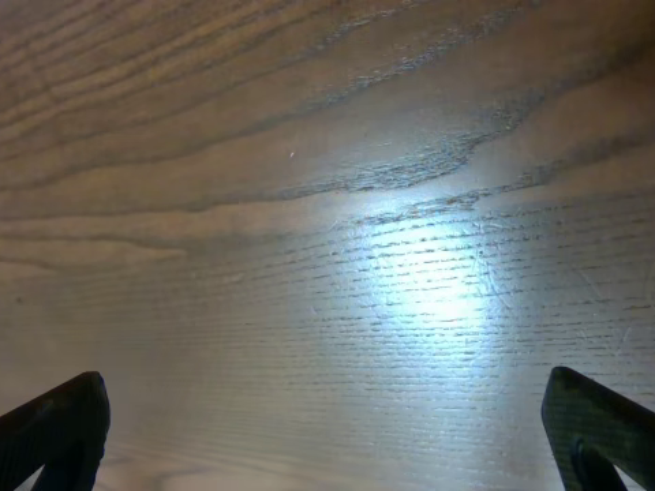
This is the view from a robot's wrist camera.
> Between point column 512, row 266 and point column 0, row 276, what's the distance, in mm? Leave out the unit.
310
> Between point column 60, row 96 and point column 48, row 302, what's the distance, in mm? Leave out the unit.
151
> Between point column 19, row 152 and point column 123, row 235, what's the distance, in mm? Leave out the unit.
66
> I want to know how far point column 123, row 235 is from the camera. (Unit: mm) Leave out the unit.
227
